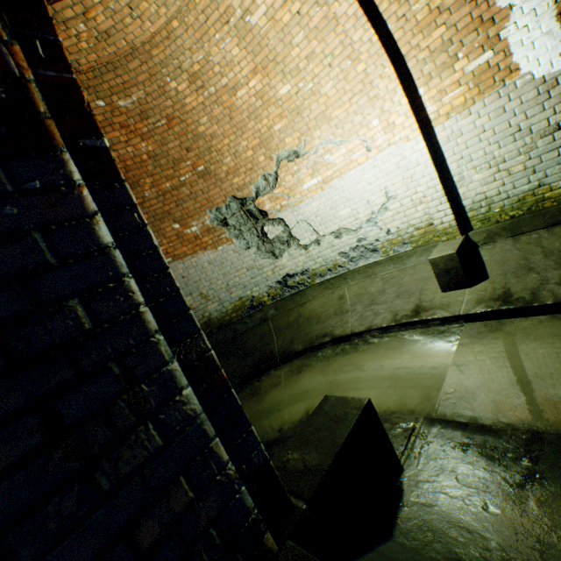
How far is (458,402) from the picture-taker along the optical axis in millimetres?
2287

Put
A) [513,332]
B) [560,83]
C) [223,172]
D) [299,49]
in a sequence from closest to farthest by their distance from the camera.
[513,332]
[560,83]
[299,49]
[223,172]

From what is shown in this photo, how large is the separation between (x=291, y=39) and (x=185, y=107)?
6.21 ft

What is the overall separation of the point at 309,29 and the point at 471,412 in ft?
15.8

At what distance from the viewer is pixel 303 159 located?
504 centimetres

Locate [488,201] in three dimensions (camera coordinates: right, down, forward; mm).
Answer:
(2889, -1101, 3893)

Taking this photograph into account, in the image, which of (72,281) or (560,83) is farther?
(560,83)

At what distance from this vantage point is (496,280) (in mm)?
3512

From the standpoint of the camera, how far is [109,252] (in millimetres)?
776

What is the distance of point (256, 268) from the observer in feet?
19.2

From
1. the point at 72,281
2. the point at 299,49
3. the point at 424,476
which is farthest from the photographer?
the point at 299,49

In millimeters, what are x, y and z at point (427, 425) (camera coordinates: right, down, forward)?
(1080, 1067, 2062)

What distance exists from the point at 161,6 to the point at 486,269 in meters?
5.06

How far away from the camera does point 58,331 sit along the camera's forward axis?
0.67 m

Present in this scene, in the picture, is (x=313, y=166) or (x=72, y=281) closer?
(x=72, y=281)

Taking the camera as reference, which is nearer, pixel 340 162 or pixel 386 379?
pixel 386 379

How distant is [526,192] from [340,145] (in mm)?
2669

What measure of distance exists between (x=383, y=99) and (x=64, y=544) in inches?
194

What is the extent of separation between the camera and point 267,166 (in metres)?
5.28

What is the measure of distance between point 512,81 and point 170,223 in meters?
5.49

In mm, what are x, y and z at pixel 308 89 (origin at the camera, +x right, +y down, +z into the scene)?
(446, -2982, 4387)

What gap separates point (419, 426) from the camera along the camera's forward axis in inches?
82.0

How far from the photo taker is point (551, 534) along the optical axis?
1194mm
